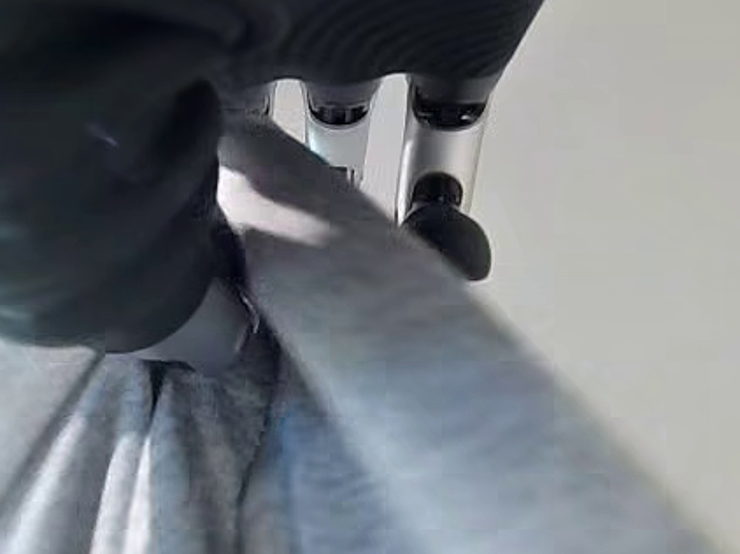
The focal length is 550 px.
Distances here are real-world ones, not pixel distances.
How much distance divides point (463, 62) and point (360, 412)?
6.0 cm

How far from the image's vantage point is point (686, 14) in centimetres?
47.3

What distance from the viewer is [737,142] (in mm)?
465

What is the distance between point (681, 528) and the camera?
76 mm

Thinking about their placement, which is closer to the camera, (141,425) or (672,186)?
(141,425)

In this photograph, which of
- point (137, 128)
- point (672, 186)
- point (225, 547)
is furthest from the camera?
point (672, 186)

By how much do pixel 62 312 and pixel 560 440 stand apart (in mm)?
65

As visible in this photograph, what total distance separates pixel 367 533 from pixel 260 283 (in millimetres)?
41

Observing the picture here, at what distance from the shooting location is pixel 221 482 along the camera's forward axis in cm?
8.2

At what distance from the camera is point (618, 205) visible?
0.497 meters

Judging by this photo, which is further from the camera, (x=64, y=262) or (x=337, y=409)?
(x=337, y=409)

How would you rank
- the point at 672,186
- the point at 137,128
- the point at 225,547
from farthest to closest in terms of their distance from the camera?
the point at 672,186, the point at 225,547, the point at 137,128

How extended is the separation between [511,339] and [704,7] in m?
0.508

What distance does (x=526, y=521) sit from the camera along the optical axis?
7.0cm

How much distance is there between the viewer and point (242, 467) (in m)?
0.086

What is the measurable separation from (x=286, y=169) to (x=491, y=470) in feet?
0.205

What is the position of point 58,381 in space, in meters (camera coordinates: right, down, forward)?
(-0.049, 0.017, 0.084)

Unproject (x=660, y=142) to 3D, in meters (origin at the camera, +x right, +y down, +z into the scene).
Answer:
(0.234, -0.111, 0.480)

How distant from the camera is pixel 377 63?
9.0 centimetres

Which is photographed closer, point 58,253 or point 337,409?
point 58,253

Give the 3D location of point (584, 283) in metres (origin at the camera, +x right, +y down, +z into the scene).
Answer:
(0.184, 0.004, 0.509)

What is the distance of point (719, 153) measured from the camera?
1.538 ft

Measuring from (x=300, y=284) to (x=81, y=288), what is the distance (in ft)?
0.117
